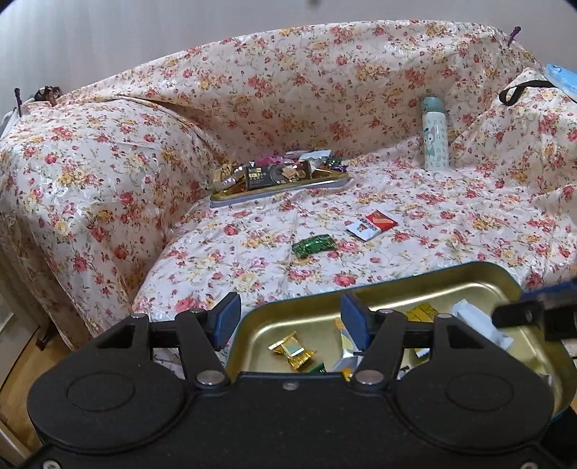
Question: Kindly provide the distance between the spot at pixel (257, 227) and the spot at pixel (458, 247).
A. 32.9 cm B. 58.0 cm
Answer: A

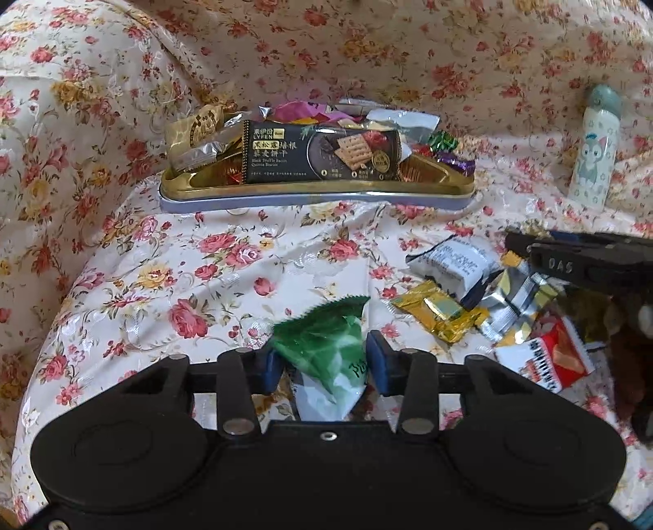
Question: Kindly provide the distance between the spot at pixel (489, 296) and the spot at pixel (278, 58).
A. 25.6 cm B. 12.7 cm C. 36.2 cm D. 18.0 cm
Answer: C

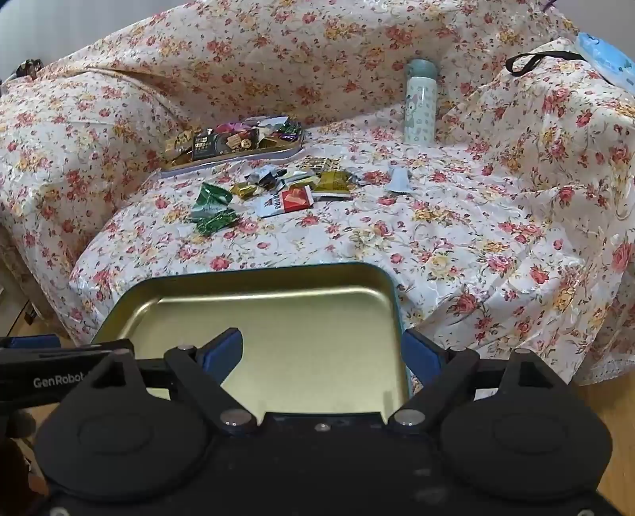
Question: Kindly provide the distance between the spot at pixel (302, 389) and the spot at pixel (380, 493).
A. 9.6 cm B. 19.6 cm
Answer: B

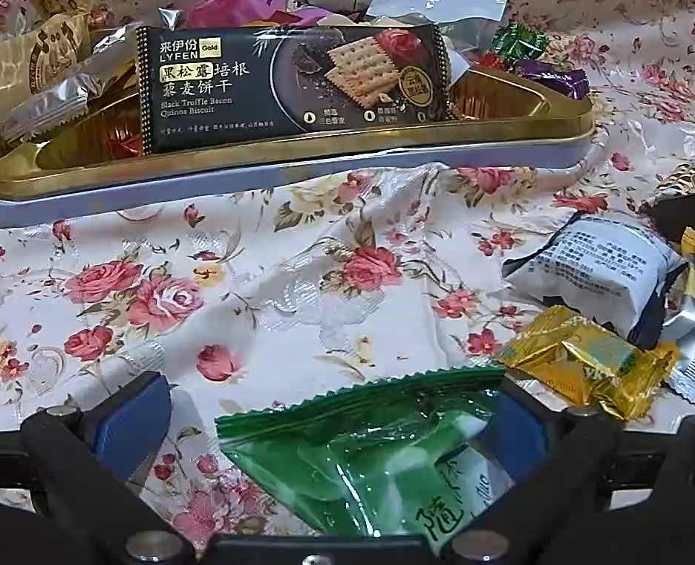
Question: Kindly provide the distance between the spot at pixel (24, 24) and the spot at pixel (111, 361).
A. 26.6 cm B. 53.1 cm
Answer: A

